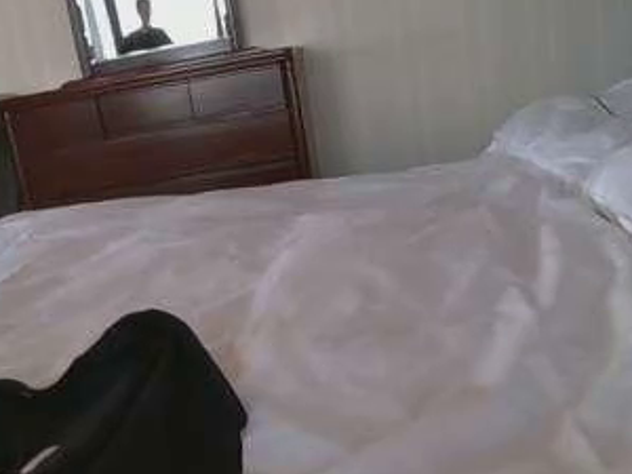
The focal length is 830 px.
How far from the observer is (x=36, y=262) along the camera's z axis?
1.170 meters

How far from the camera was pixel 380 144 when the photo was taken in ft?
11.747

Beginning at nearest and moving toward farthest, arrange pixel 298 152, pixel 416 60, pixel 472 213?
pixel 472 213
pixel 298 152
pixel 416 60

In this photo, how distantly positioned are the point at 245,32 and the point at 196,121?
0.597 m

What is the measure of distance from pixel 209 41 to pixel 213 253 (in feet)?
8.362

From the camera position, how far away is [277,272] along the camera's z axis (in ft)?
3.022

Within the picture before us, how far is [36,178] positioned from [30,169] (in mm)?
40

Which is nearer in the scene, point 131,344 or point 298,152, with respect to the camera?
point 131,344

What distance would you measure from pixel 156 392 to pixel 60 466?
0.321 feet

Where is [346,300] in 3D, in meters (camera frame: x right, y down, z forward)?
(0.028, 0.061, 0.792)

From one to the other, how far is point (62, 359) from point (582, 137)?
34.41 inches

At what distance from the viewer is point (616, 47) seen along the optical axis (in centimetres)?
345.1

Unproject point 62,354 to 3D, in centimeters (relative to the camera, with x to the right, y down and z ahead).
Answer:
(-24.7, 11.4, 78.0)

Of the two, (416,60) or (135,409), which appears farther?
(416,60)

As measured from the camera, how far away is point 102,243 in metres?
1.256

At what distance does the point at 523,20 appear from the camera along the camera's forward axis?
3448 mm

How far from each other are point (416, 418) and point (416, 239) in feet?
1.382

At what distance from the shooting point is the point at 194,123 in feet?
10.186

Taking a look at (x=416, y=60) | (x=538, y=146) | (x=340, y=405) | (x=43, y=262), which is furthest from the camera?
(x=416, y=60)

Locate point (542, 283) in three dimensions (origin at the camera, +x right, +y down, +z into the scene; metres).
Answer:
(0.205, 0.044, 0.768)

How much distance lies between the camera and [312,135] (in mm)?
3584

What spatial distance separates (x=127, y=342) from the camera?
62.8cm

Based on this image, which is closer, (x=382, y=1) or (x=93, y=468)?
(x=93, y=468)
